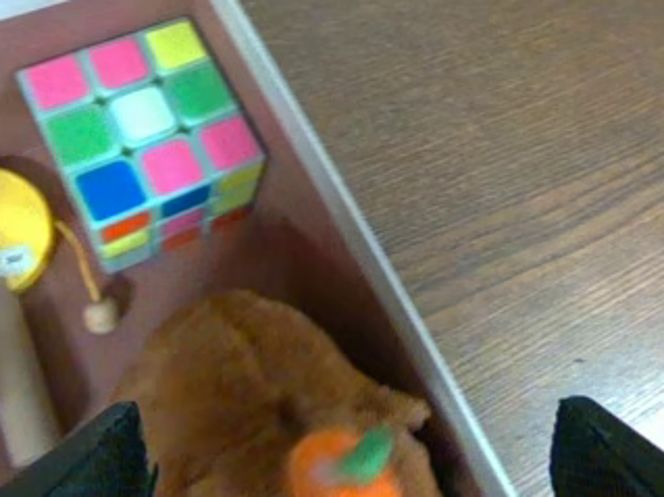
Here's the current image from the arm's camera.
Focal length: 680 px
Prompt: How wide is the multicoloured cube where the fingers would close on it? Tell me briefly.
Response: The estimated width of the multicoloured cube is 0.055 m.

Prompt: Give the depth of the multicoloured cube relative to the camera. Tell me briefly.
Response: Relative to the camera, the multicoloured cube sits at a depth of 0.203 m.

